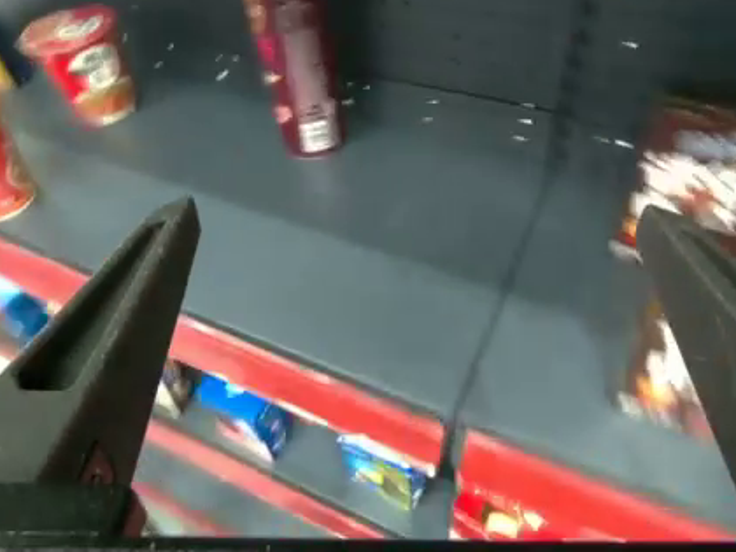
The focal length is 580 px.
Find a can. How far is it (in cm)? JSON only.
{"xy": [65, 41], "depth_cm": 60.4}
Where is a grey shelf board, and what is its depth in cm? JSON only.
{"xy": [358, 242], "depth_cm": 52.7}
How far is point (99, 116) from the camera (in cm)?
67.5
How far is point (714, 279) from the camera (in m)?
0.098
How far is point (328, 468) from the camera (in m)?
0.786
